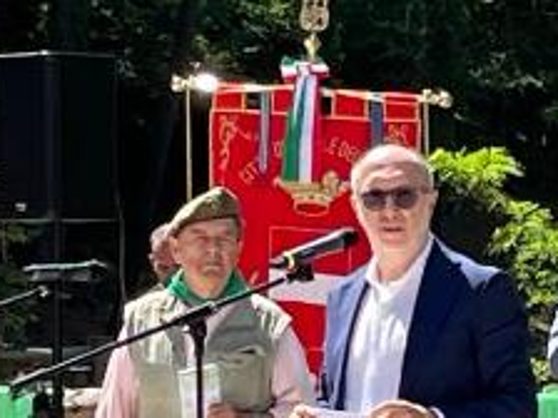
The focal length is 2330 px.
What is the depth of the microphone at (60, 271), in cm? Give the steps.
Edges: (23, 272), (109, 267)
Real size parallel to the image plane ~ 28.3 cm
Apparent size = sqrt((109 - 23)**2 + (272 - 267)**2) = 86 px
Distance = focal length * real size / apparent size = 2330 * 28.3 / 86 = 766.7 cm
